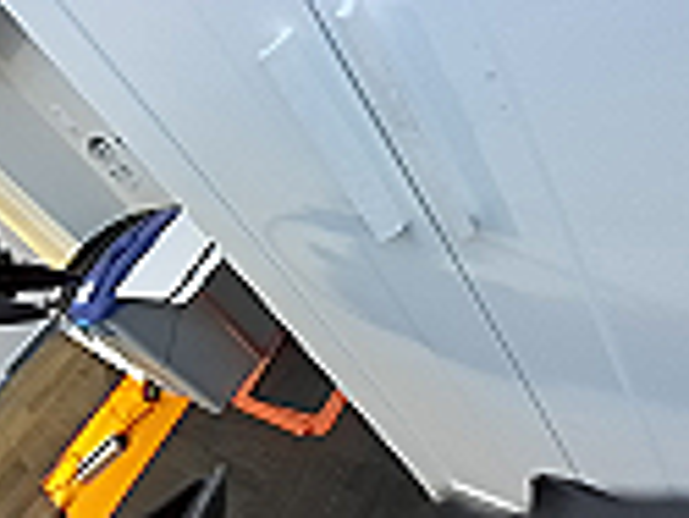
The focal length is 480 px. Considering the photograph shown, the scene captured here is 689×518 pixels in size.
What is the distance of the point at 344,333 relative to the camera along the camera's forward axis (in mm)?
725

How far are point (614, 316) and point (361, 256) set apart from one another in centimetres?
24.4

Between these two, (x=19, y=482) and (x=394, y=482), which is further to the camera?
(x=19, y=482)

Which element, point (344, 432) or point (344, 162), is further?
point (344, 432)

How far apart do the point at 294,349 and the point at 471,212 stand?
152.7 cm

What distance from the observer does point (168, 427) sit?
1.916m

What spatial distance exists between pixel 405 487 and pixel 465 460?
44.7 cm

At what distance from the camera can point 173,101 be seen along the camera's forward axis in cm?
50.1

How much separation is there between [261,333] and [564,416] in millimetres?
1388

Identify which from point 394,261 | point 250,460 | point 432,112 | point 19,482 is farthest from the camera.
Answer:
point 19,482

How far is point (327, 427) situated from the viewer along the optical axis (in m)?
1.516

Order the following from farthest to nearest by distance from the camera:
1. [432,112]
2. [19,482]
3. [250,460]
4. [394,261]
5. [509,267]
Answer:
[19,482], [250,460], [394,261], [509,267], [432,112]

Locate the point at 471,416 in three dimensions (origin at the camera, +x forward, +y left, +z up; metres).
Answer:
(0.725, -0.184, -0.230)

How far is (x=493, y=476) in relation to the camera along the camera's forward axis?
2.885ft

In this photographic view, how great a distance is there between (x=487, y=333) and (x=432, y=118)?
0.273 metres

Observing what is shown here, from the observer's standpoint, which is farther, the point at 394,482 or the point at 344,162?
the point at 394,482

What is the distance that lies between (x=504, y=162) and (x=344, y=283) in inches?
11.45

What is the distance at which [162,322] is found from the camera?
1.576 meters

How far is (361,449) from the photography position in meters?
1.408

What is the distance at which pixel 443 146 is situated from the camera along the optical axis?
378 millimetres

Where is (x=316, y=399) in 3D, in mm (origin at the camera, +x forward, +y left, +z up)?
(1630, 96, -478)

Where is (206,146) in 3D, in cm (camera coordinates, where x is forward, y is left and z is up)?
(53.2, 15.6, 12.8)

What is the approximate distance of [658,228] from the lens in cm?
34.5
